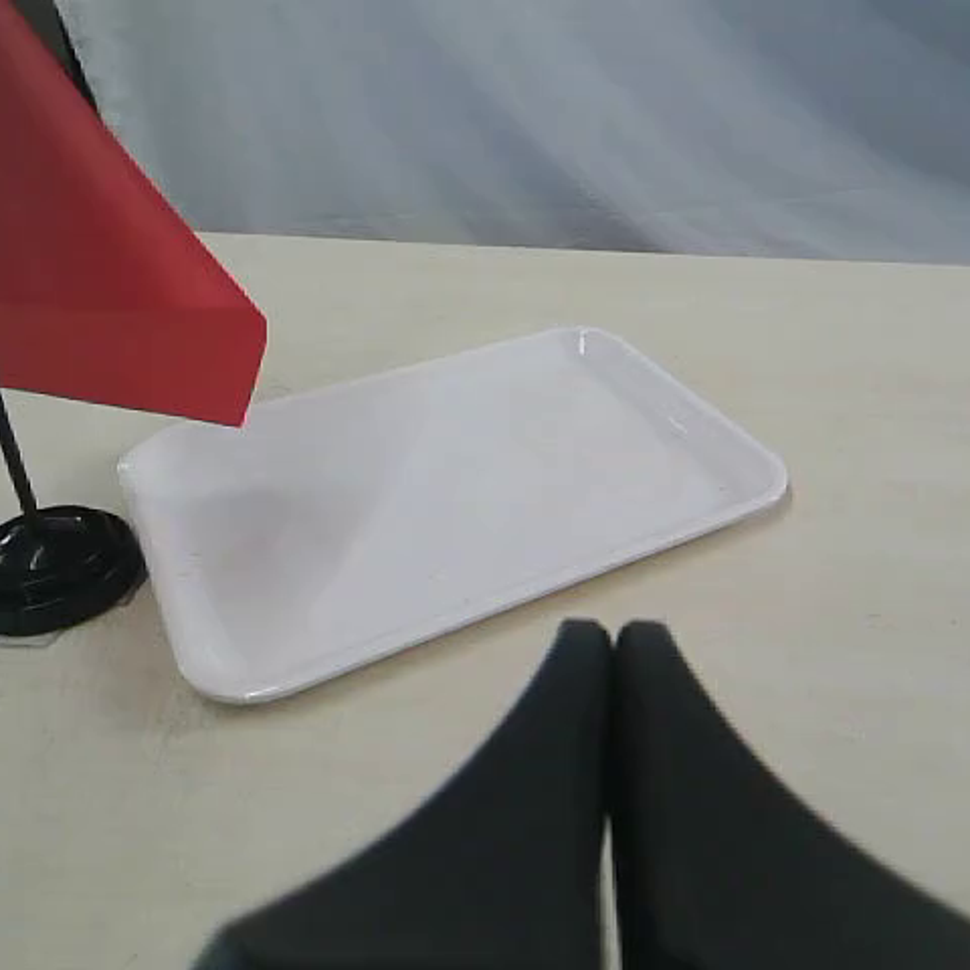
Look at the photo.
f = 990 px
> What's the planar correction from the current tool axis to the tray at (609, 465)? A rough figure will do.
1 centimeter right and 10 centimeters down
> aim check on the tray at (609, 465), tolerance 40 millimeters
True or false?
False
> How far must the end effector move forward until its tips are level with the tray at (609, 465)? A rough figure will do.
33 centimeters
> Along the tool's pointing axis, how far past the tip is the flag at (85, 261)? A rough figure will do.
24 centimeters
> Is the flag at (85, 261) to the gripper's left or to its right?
Left
